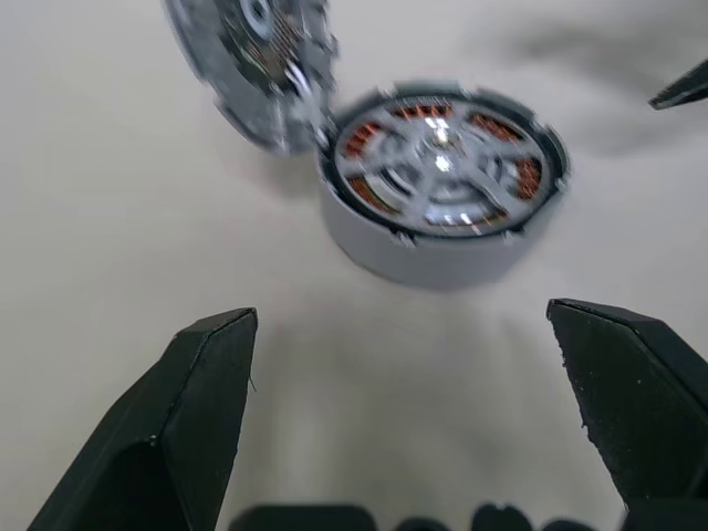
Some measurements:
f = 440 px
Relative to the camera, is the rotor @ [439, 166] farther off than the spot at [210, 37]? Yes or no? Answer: yes
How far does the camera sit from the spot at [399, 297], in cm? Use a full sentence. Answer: From the lens, the spot at [399, 297] is about 14.8 cm away.
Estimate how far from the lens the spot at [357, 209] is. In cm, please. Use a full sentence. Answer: Relative to the camera, the spot at [357, 209] sits at a depth of 14.3 cm.
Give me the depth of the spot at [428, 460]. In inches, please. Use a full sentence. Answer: The depth of the spot at [428, 460] is 4.6 in.
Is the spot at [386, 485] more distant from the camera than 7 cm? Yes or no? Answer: yes
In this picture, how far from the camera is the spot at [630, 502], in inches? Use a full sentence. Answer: The camera is separated from the spot at [630, 502] by 2.9 in.
